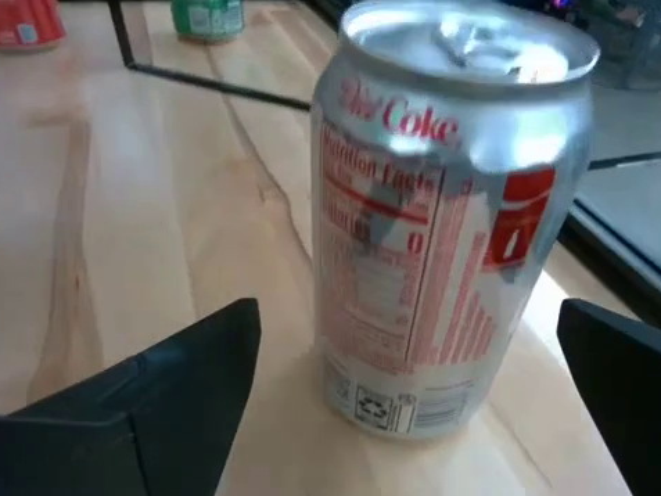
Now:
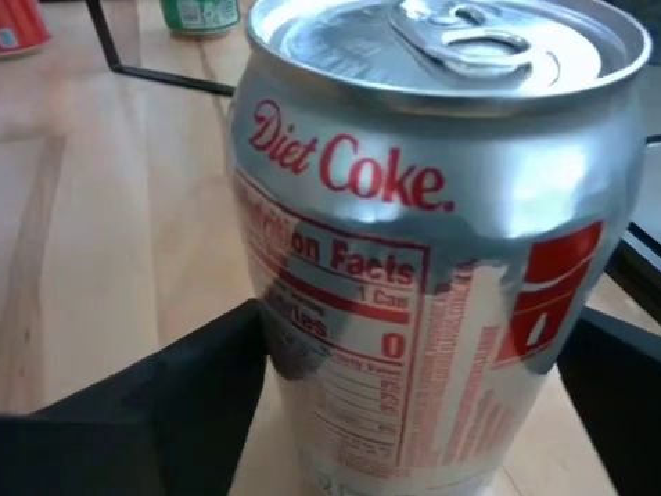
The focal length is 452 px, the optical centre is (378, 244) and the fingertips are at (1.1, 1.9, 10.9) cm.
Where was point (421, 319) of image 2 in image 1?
[435, 222]
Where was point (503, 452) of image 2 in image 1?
[488, 373]
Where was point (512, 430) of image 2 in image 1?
[493, 344]
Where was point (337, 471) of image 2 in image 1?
[356, 371]
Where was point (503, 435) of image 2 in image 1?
[487, 346]
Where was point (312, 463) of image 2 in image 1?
[335, 370]
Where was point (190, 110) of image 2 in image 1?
[203, 105]
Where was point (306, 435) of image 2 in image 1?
[336, 340]
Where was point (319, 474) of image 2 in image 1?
[340, 380]
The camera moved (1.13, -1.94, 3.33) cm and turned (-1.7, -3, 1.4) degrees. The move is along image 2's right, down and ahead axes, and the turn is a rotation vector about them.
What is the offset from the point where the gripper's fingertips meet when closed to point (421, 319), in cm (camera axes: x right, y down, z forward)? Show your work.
Match in image 1: (435, 222)
Lens distortion: small
With the camera's turn undone = (435, 222) rotated by (1.7, 3, -1.4) degrees = (459, 207)
Shift in y = 207 - 319 = -112 px
Pixels from centre = 207 - 244 = -37 px
Depth = (focal length * move down - pixels from centre * move ahead) / shift = (452 * (-1.94) - (-37) * 3.33) / (-112) = (-876.88 - (-123.21)) / (-112) = -753.67 / (-112) = 6.7 cm
Right of the camera = (x - centre x) * depth / focal length = (421 - 378) * 6.7 / 452 = 0.6 cm
Down from the camera = (y - centre y) * depth / focal length = (319 - 244) * 6.7 / 452 = 1.1 cm
From the fingertips = (right, down, depth) - fingertips = (0.6, 1.1, 6.7) - (1.1, 1.9, 10.9) = (-0.5, -0.8, -4.2) cm
Between the fingers? no
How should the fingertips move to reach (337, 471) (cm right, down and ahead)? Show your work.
Match in image 1: (356, 371)
Lens distortion: small
With the camera's turn undone = (356, 371) rotated by (1.7, 3, -1.4) degrees = (383, 357)
Shift in y = 357 - 471 = -114 px
Pixels from centre = 357 - 244 = 113 px
Depth = (focal length * move down - pixels from centre * move ahead) / shift = (452 * (-1.94) - 113 * 3.33) / (-114) = (-876.88 - 376.29) / (-114) = -1253.17 / (-114) = 11.0 cm
Right of the camera = (x - centre x) * depth / focal length = (337 - 378) * 11.0 / 452 = -1.0 cm
Down from the camera = (y - centre y) * depth / focal length = (471 - 244) * 11.0 / 452 = 5.5 cm
From the fingertips = (right, down, depth) - fingertips = (-1.0, 5.5, 11.0) - (1.1, 1.9, 10.9) = (-2.1, 3.6, 0.1) cm
Between the fingers? no
